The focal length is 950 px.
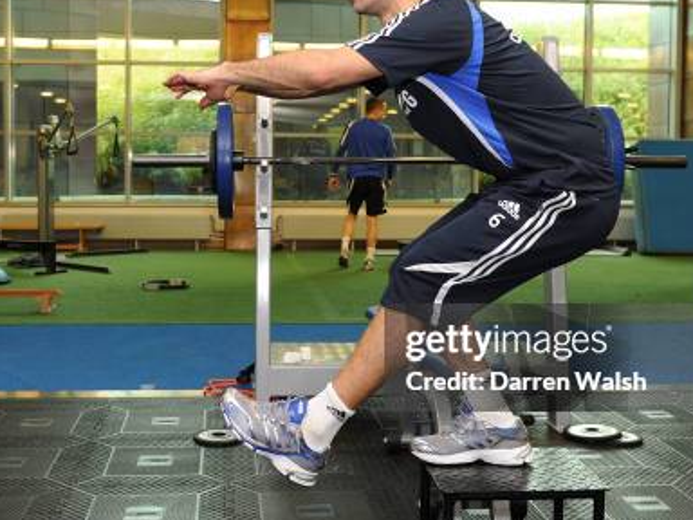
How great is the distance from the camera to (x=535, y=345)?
12.8 ft

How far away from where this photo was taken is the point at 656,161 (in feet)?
10.0

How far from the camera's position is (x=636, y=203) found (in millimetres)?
10532

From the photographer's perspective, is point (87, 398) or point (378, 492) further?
point (87, 398)

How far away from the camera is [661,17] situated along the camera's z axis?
1182 centimetres

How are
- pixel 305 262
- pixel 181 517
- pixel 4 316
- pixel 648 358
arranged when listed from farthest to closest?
pixel 305 262 → pixel 4 316 → pixel 648 358 → pixel 181 517

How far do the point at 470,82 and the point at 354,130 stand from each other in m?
5.39

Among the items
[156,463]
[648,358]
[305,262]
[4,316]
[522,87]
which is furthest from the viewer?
[305,262]

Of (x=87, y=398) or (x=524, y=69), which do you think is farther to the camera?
(x=87, y=398)

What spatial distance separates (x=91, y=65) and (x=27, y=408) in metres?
8.54

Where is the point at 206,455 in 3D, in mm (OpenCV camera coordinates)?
(-444, 620, 3003)

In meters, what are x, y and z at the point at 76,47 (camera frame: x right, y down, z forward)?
(-3.27, -2.57, 11.23)

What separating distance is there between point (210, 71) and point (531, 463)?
1.17m

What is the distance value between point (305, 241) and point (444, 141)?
870 centimetres

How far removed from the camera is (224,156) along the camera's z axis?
238 centimetres

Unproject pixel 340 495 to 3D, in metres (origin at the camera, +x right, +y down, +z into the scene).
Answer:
(-0.02, 0.65, 2.66)

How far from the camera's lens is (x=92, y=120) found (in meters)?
11.3

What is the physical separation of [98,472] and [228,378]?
1.37 meters

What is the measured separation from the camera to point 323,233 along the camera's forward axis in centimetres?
1076

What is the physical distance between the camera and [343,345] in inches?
148

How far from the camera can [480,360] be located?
7.81ft

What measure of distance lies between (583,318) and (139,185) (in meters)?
7.01

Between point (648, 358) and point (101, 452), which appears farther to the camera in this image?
point (648, 358)
